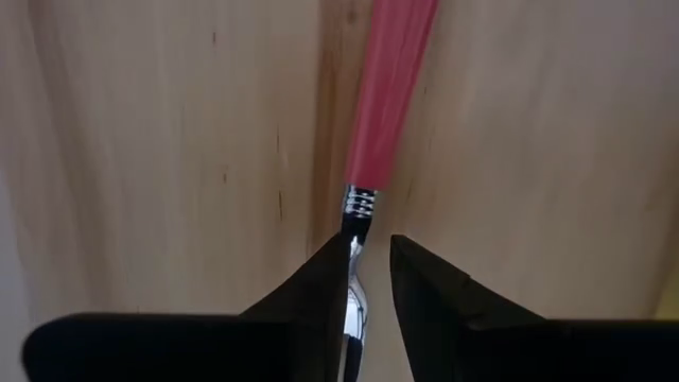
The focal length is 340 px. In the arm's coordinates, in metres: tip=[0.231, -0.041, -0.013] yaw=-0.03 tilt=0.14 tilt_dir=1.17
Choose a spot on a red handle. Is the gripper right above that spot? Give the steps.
Red handle: at (371, 155)
Spot straight below the gripper: (372, 250)
Offset right in the image ~ -0.002 m
Offset up in the image ~ 0.032 m
Image right, in the arm's axes = (cos(yaw), sin(yaw)) = (cos(-0.03), sin(-0.03)) = (1.000, -0.030)
Image up, in the arm's axes = (-sin(yaw), cos(yaw)) = (0.030, 1.000)
Move = offset right * image right + offset up * image up = -0.002 * (1.000, -0.030) + 0.032 * (0.030, 1.000) = (-0.001, 0.032) m
Goal = tip + move = (0.231, -0.041) + (-0.001, 0.032) = (0.230, -0.009) m
Distance to move = sqrt((-0.001)**2 + 0.032**2) = 0.032 m
Lined up (within 0.02 m)? 0.032 >= 0.02, so no
